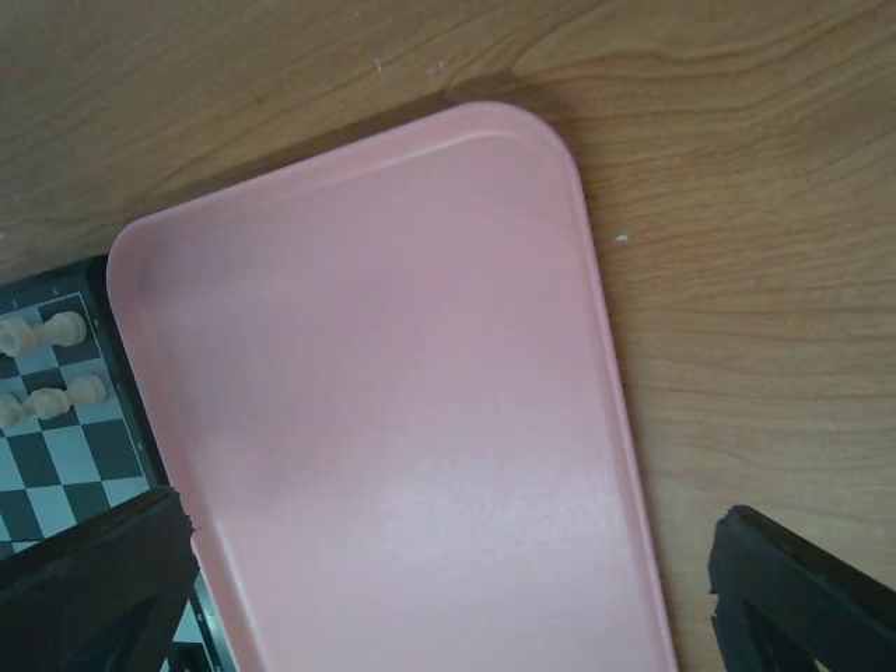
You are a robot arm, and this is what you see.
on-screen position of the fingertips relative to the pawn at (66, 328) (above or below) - below
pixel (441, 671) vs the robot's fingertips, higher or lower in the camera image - lower
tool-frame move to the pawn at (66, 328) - left: 18.6 cm, down: 3.7 cm and forward: 16.0 cm
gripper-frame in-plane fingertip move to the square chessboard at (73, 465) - left: 20.5 cm and down: 11.7 cm
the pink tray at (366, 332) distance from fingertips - 14.2 cm
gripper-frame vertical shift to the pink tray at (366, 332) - down: 2.6 cm
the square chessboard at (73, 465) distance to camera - 29.1 cm
